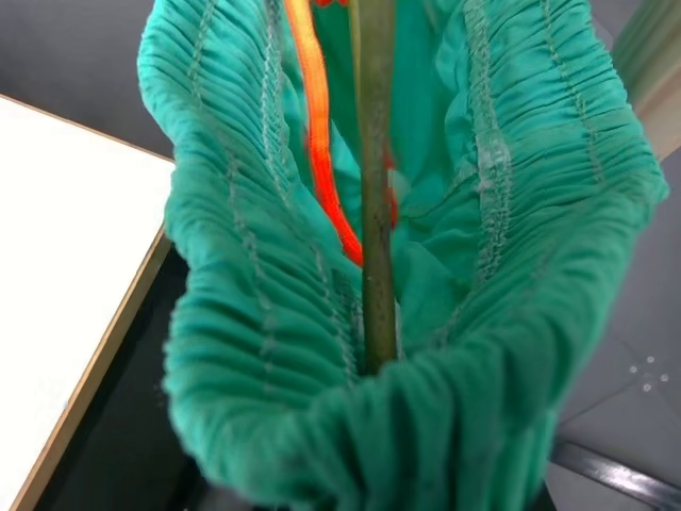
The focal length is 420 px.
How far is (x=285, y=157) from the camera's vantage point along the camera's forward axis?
12.0 cm

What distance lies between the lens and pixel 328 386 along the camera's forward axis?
0.093m

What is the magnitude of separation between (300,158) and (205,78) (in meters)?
0.034

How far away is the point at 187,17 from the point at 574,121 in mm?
103

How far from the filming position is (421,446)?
7.2 cm

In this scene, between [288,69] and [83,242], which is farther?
[83,242]

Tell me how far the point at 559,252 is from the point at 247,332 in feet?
0.240

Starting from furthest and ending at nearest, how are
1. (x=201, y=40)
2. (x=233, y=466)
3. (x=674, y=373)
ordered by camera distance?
(x=674, y=373)
(x=201, y=40)
(x=233, y=466)

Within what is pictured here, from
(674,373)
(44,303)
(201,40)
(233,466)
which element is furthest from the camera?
(674,373)

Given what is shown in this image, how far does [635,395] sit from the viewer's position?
2.490 feet

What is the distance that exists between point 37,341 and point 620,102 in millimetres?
335

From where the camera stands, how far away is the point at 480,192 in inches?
4.50

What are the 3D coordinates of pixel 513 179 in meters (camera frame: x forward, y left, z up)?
(0.108, -0.046, 0.020)

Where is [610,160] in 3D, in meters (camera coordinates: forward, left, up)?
(0.101, -0.067, 0.023)

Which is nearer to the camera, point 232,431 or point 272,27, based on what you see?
point 232,431

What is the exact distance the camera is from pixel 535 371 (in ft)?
0.264

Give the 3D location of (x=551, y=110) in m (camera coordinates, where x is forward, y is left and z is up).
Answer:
(0.110, -0.057, 0.038)

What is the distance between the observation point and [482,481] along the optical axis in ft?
0.244

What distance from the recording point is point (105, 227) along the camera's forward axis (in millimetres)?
298

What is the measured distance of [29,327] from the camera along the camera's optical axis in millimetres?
281

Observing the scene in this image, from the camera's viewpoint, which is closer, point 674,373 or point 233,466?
point 233,466

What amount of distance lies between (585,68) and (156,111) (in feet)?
0.360

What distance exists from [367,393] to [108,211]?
288 mm
